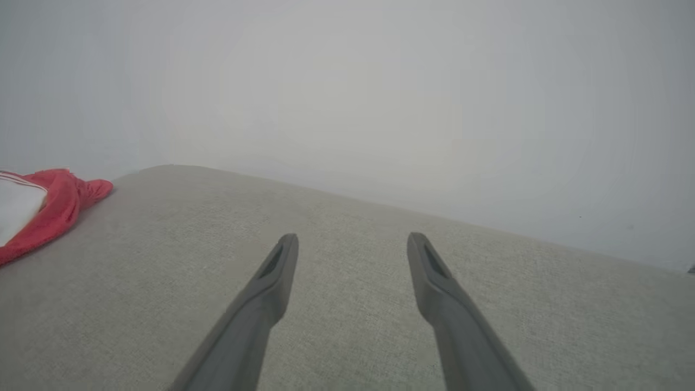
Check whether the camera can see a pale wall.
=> yep
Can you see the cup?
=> nope
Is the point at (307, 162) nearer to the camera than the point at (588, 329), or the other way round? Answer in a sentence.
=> The point at (588, 329) sits closer.
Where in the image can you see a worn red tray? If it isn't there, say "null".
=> null
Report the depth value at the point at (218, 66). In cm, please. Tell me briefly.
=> Looks like 52.5 cm.
